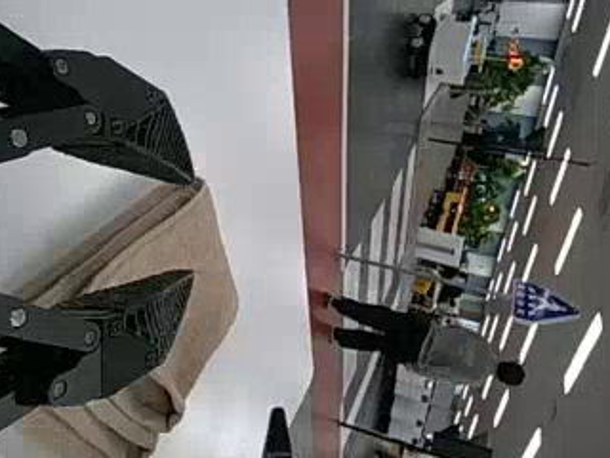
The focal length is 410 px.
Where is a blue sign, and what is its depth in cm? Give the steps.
Pixel: (542, 308)
Endpoints: (513, 302), (567, 302)
Size in pixels = 567 - 513 = 54 px
Real size: about 40.3 cm
Depth = focal length * real size / size in pixels = 410 * 40.3 / 54 = 306.0 cm
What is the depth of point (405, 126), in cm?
572.0
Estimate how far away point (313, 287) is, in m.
3.424
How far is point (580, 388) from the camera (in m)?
4.865
